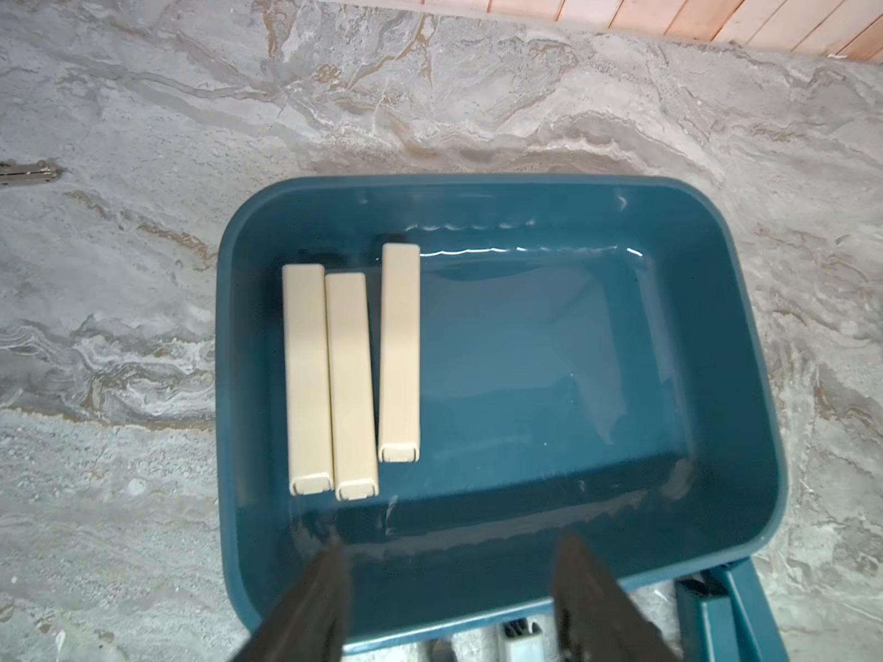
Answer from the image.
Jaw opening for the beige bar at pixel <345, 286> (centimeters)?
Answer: about 2.6 cm
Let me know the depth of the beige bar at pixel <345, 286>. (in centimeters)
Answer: about 24.7 cm
